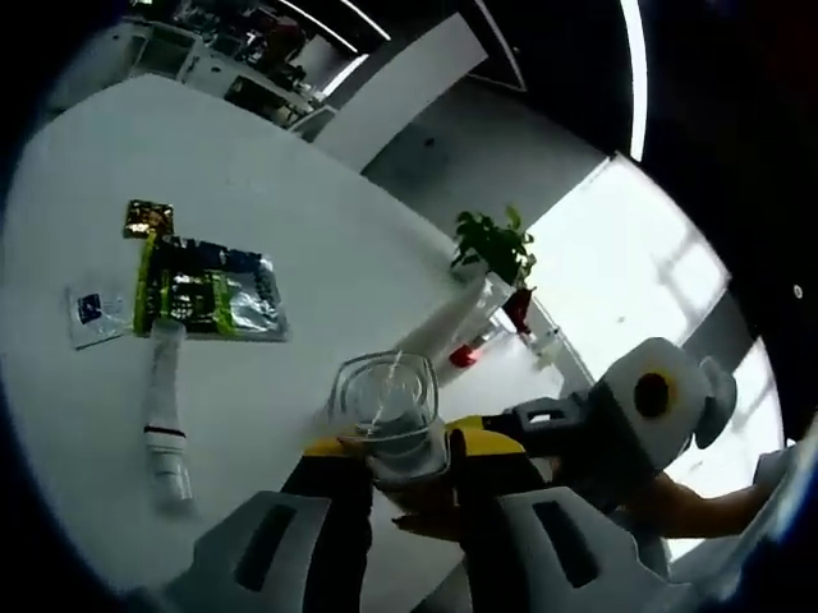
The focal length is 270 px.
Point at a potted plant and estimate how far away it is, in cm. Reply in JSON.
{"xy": [492, 245], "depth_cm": 93.5}
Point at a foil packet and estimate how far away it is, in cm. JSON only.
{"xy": [214, 287], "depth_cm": 20.3}
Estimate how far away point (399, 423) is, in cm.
7.5
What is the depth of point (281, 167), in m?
0.50
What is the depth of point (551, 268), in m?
2.23
